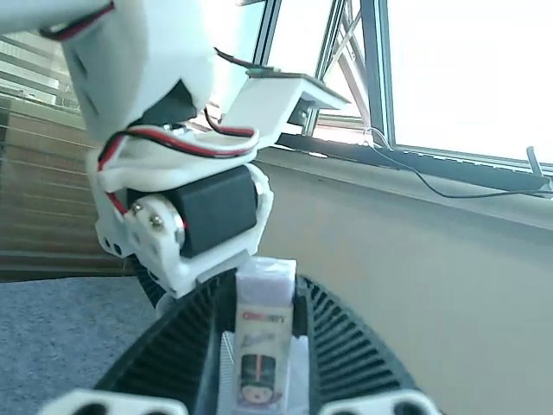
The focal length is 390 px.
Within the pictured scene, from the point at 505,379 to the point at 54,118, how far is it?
0.671m

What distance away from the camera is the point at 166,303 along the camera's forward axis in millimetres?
146

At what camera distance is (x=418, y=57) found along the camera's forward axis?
2.656ft

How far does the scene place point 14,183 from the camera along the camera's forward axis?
560 millimetres

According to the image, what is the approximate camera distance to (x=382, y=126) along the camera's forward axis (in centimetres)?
89.3

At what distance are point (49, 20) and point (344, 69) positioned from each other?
0.930m

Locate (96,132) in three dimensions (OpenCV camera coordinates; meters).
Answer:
(-0.068, -0.027, 0.139)

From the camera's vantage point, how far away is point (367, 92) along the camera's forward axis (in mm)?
892

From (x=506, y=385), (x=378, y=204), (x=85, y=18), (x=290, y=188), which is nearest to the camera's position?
(x=85, y=18)

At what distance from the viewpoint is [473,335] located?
0.437 m

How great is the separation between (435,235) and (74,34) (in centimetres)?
43.4

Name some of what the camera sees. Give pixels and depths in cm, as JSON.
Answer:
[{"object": "small white eraser", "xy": [261, 347], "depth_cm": 11.8}]

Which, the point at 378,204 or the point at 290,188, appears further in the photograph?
the point at 290,188

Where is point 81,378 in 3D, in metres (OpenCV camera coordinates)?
(-0.198, 0.164, 0.376)

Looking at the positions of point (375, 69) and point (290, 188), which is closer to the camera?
point (290, 188)

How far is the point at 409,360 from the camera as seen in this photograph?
48.8 cm

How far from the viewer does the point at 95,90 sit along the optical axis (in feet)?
0.419

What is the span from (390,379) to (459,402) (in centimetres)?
44.2
